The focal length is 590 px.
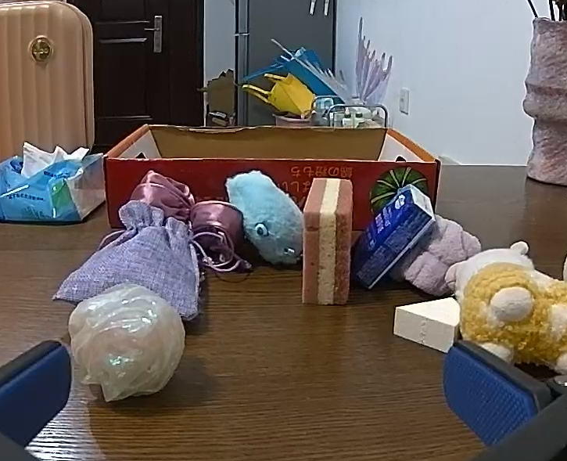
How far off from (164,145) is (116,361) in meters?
0.529

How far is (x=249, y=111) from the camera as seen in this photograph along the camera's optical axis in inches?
131.61

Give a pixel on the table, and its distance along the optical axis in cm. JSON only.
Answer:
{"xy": [262, 431], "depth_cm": 28.1}

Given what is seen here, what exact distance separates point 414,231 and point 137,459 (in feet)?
0.860

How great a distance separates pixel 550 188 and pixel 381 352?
0.563 metres

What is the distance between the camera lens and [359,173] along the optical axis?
56.3 centimetres

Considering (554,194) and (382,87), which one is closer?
(554,194)

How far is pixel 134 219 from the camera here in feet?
1.517

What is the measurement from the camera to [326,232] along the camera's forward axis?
40.5cm

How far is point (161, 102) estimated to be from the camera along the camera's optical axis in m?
4.986

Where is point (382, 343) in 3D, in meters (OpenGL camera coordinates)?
(0.064, -0.073, -0.370)

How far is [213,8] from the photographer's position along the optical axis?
477.5 centimetres

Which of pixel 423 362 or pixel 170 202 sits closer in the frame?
pixel 423 362

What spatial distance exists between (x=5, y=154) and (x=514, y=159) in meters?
1.167

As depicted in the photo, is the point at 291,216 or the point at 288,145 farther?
the point at 288,145

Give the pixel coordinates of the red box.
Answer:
[270, 172]

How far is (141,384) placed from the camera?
0.289 m

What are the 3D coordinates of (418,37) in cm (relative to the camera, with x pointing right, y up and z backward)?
(48.7, 68.4, -198.2)

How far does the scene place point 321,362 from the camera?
1.134 feet
